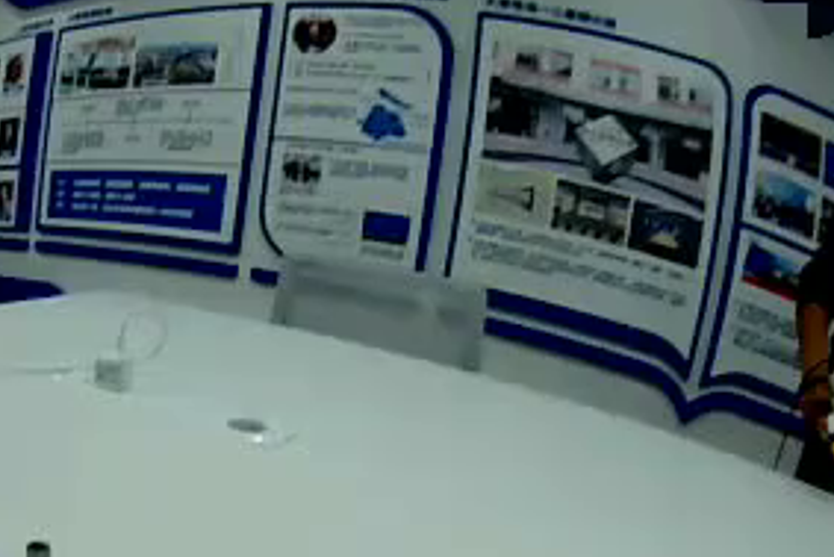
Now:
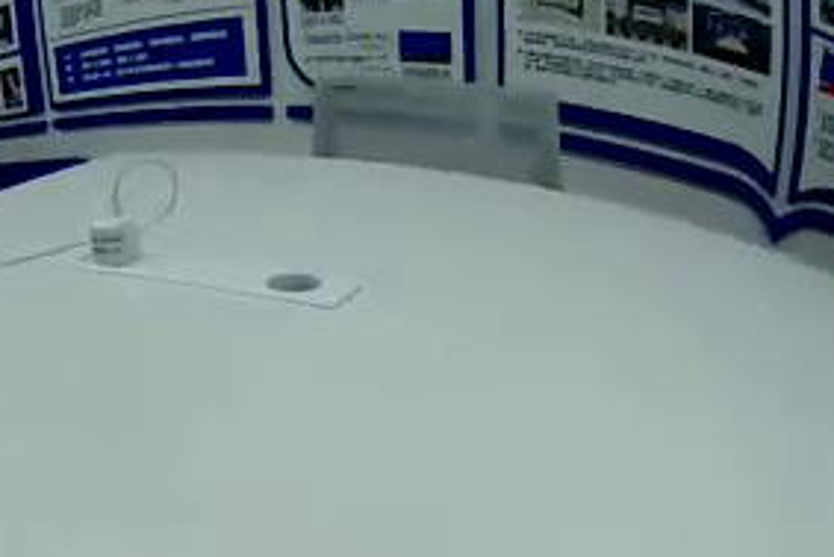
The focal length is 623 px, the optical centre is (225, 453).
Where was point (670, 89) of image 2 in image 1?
[601, 282]
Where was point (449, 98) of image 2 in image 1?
[398, 282]
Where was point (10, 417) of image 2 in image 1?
[43, 482]
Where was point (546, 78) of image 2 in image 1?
[489, 266]
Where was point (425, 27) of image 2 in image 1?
[389, 210]
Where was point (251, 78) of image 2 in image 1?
[224, 236]
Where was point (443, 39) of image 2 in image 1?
[403, 223]
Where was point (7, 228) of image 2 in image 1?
[14, 340]
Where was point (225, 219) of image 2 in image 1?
[197, 368]
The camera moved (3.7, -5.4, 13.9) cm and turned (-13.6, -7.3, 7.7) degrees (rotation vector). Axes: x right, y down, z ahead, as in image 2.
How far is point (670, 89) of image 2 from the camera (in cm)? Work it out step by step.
Match in image 1: (601, 282)
Lens distortion: too large to triangulate
Depth by eye ≈ 127.2 cm
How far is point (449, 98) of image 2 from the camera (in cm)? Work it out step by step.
Match in image 1: (398, 282)
Lens distortion: too large to triangulate
Depth by eye ≈ 87.6 cm
